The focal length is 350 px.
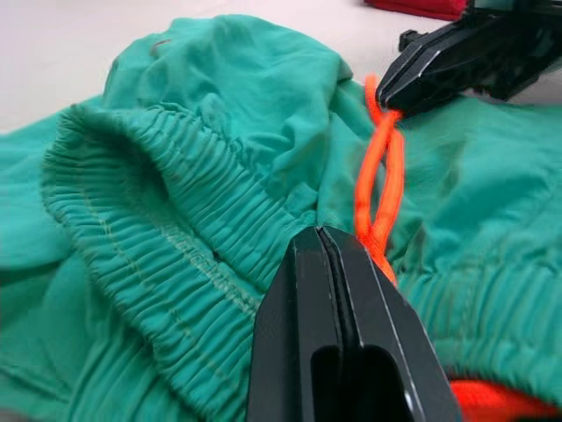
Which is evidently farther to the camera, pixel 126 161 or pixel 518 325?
pixel 126 161

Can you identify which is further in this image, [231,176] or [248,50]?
[248,50]

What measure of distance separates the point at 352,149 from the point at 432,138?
0.039 meters

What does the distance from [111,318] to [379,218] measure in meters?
0.077

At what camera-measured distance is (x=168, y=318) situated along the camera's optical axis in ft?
0.250

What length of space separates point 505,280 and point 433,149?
0.071 m

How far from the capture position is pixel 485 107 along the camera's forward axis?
14.6 centimetres

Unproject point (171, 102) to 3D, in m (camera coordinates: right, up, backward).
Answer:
(-0.038, 0.038, -0.123)

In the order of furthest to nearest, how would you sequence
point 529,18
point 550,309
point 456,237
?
point 529,18 → point 456,237 → point 550,309

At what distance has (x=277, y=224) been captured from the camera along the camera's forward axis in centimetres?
10.2

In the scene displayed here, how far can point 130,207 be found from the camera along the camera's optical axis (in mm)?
91

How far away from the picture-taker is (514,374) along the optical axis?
62mm

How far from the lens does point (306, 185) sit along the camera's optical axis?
114 millimetres

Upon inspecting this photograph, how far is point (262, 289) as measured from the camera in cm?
8.9

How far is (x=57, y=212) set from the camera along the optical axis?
0.269ft

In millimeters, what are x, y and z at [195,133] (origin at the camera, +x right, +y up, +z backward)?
(-24, 22, -100)

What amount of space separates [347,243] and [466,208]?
4.0 centimetres
